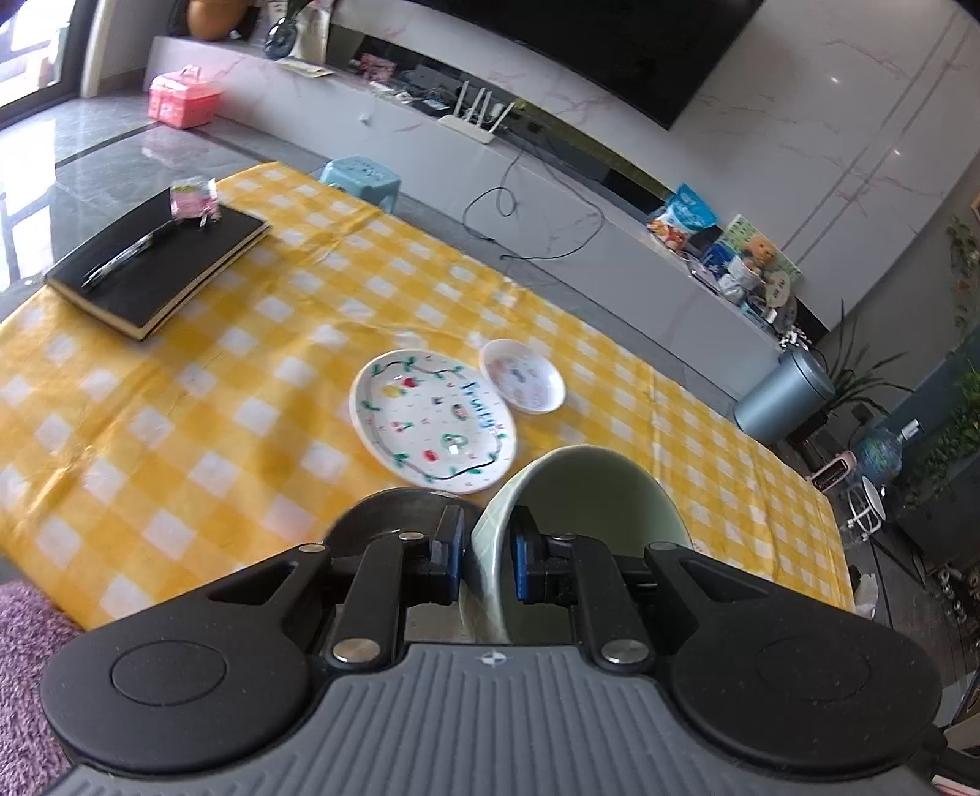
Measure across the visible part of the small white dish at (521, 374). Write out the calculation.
True size ≈ 9.7 cm
Edge pixels: (488, 341), (556, 409)
Size in pixels = √((556 - 488)² + (409 - 341)²) = 96 px
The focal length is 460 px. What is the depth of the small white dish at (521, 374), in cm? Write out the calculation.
Depth = focal length · true size / size in pixels = 460 · 9.7 / 96 = 46.5 cm
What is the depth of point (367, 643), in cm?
6.1
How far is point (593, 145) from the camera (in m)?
1.480
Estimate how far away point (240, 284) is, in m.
0.370
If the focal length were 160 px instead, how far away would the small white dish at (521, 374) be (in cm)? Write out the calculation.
Depth = focal length · true size / size in pixels = 160 · 9.7 / 96 = 16.2 cm
